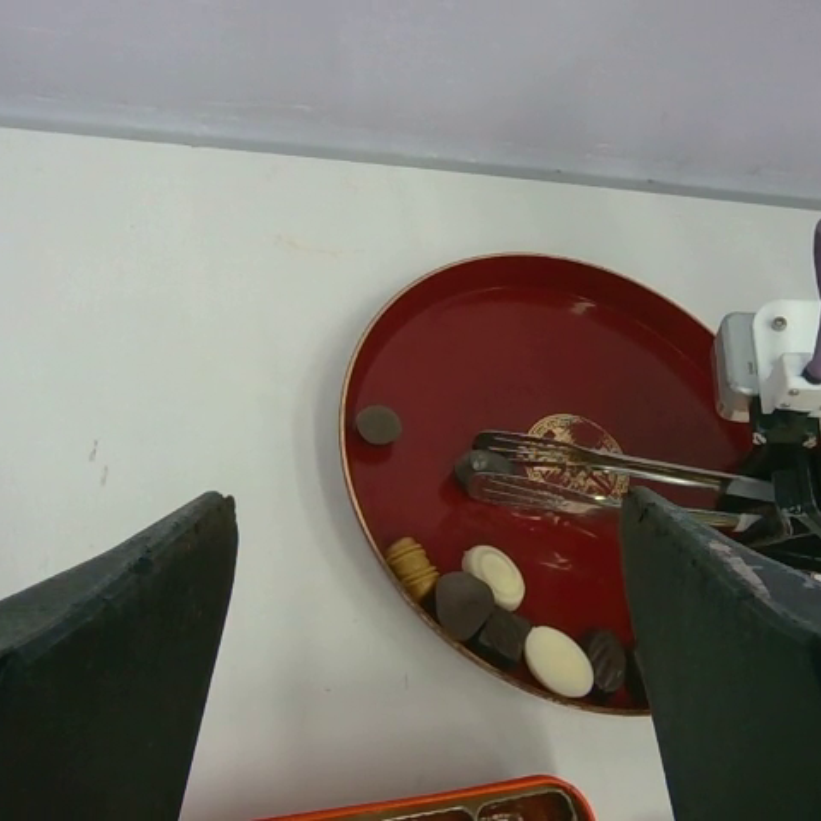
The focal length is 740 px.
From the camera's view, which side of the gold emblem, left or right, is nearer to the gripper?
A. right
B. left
B.
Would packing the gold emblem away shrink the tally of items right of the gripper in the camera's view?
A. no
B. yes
B.
